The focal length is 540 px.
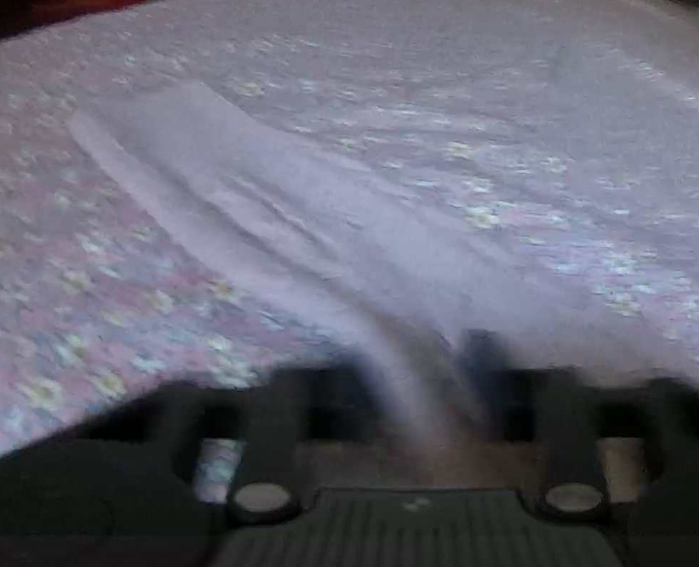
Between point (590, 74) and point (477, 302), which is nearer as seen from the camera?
point (477, 302)

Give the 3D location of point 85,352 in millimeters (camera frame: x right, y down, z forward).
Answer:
(-81, 23, 148)

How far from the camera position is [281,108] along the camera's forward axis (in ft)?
0.868

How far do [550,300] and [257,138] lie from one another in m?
0.149

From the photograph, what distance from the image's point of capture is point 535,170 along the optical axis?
0.846ft

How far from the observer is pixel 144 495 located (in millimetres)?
62

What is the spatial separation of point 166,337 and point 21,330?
5.0 centimetres

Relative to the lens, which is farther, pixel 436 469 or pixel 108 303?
pixel 108 303

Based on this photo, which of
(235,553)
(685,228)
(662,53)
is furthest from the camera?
(662,53)

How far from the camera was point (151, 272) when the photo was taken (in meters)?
0.175

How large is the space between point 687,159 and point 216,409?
357 mm

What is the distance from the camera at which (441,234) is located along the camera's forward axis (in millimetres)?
216

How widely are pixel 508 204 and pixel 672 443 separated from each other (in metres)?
0.181

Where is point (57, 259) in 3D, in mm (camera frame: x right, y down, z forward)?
(-104, -5, 170)

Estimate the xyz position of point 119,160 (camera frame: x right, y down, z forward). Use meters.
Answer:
(-0.102, -0.050, 0.214)

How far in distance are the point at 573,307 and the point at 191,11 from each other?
0.327m

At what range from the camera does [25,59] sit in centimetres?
27.0

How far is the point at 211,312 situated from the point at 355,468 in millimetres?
68

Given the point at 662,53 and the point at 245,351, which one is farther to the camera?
the point at 662,53

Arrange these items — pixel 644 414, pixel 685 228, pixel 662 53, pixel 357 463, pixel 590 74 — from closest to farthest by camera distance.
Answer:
pixel 644 414
pixel 357 463
pixel 685 228
pixel 590 74
pixel 662 53

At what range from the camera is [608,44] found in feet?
1.576

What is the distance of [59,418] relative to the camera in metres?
0.131

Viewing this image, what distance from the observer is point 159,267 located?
178 millimetres
